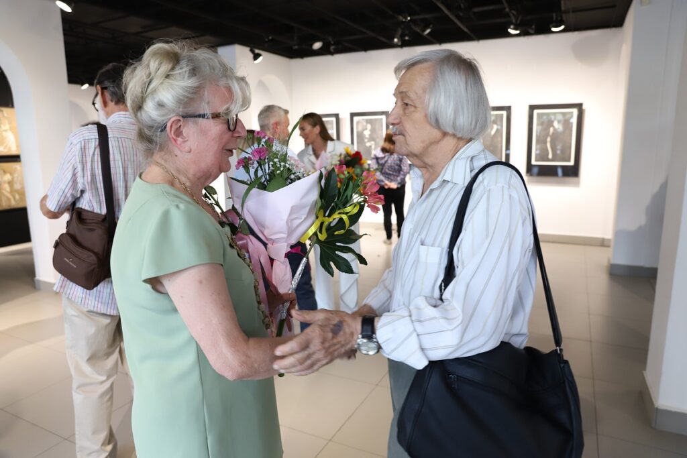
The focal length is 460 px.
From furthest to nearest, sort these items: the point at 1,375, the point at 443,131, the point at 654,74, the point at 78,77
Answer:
the point at 78,77, the point at 654,74, the point at 1,375, the point at 443,131

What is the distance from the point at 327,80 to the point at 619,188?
548 cm

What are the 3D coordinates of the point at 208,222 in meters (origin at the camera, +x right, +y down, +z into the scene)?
(-0.31, -0.02, 1.06)

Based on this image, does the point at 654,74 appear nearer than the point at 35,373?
No

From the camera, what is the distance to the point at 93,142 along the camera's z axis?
214cm

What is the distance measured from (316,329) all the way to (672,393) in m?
2.47

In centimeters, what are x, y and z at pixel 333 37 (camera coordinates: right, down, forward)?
(-16, -314, 759)

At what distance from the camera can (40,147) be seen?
5.04 metres

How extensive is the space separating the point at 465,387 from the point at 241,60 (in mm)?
7724

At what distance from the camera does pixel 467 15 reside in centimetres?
623

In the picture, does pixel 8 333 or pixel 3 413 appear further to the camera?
pixel 8 333

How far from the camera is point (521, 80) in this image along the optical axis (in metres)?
7.49

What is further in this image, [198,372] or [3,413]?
[3,413]

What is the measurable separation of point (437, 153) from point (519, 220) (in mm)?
364

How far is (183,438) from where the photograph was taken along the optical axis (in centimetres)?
113

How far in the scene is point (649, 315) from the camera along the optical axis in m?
4.39

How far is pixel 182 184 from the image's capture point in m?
1.15

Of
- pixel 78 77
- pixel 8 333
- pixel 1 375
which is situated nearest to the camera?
pixel 1 375

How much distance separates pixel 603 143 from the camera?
23.4 feet

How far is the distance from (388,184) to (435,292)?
252 inches

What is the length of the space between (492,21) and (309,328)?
6829mm

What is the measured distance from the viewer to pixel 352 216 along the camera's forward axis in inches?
59.5

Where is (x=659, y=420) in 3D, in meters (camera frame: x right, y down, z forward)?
(1.80, 1.09, 2.62)
